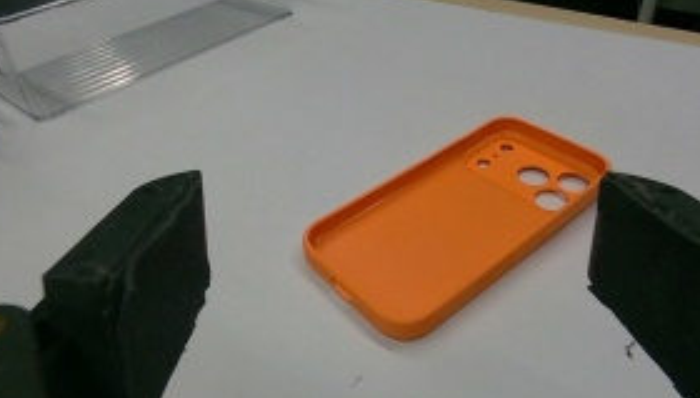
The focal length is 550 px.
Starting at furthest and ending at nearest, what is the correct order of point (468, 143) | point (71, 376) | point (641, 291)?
point (468, 143) > point (641, 291) > point (71, 376)

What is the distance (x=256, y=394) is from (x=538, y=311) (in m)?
0.12

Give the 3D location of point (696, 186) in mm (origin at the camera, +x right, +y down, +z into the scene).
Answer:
(180, -7, 280)

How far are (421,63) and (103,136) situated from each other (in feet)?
0.76

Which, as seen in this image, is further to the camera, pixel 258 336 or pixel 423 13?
pixel 423 13

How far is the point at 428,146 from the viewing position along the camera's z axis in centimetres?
32.3

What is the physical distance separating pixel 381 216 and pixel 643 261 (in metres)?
0.19

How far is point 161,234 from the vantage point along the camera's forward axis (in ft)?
0.23

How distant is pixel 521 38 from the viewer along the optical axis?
43.8cm

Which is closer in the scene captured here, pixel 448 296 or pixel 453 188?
pixel 448 296

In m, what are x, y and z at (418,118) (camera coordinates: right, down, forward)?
(0.044, -0.052, 0.347)

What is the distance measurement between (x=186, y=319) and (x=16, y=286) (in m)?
0.21

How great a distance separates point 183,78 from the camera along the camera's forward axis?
40.9cm

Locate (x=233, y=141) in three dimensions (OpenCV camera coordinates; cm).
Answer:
(-7.2, -3.6, 33.6)

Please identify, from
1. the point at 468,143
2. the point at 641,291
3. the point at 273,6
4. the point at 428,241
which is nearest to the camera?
the point at 641,291

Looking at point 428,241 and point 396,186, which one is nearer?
point 428,241

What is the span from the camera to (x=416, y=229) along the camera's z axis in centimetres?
26.3

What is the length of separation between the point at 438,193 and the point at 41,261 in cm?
19.8

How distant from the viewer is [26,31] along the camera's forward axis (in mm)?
332

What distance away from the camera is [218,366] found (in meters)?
0.21

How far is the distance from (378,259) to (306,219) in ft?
0.15

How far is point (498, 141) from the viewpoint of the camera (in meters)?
0.32

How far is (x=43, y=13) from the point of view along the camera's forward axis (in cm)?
33.5
